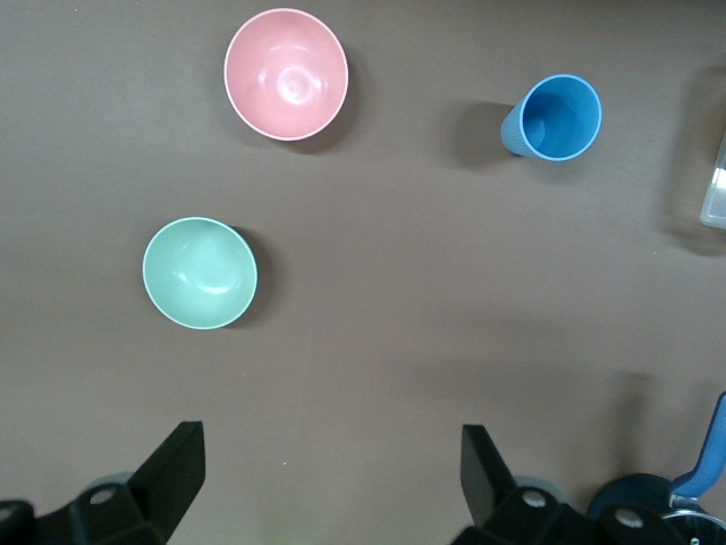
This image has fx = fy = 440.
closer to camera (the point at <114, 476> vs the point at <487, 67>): The point at <487, 67>.
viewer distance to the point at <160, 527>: 11.7cm.
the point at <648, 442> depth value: 61.3cm.
